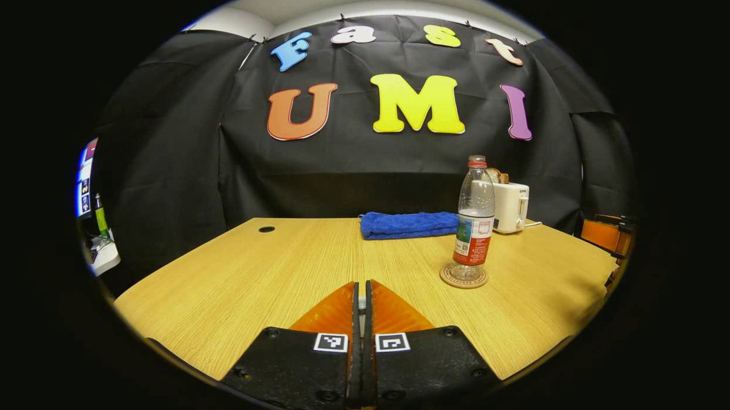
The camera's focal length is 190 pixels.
lens-to-point x=241, y=307 distance: 0.168 metres
closer to viewer point x=484, y=118 vs point x=510, y=242: Point x=510, y=242
estimated depth of point x=364, y=112: 0.605 metres
depth at point x=431, y=211: 0.652 metres
depth at point x=311, y=322: 0.083 metres
estimated depth of point x=306, y=227: 0.541 metres
